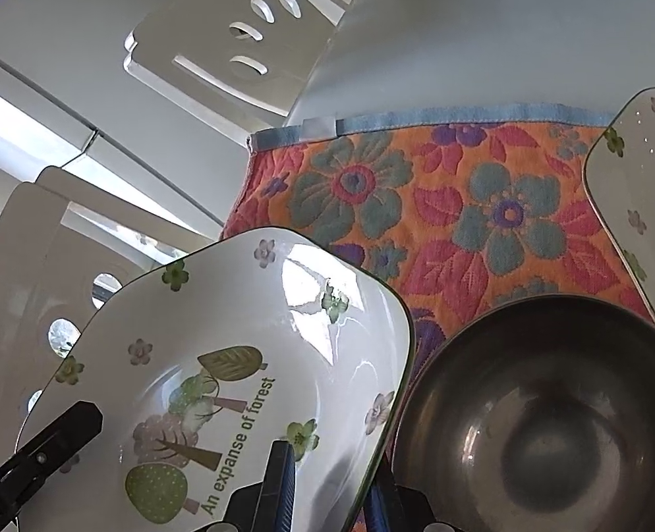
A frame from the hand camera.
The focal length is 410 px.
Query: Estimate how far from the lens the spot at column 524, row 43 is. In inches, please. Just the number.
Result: 12
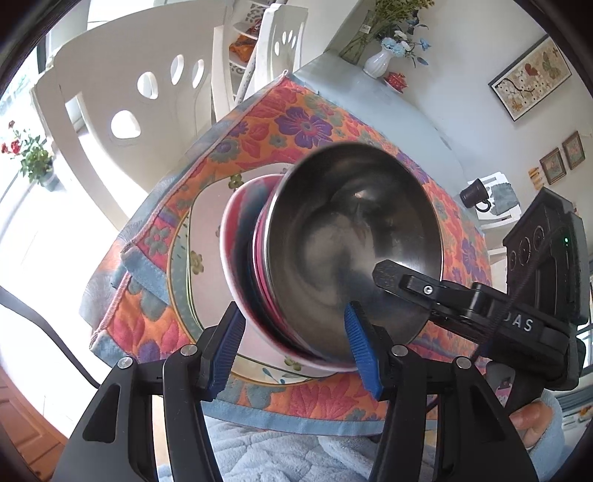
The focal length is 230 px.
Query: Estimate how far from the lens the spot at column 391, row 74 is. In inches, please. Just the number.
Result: 29
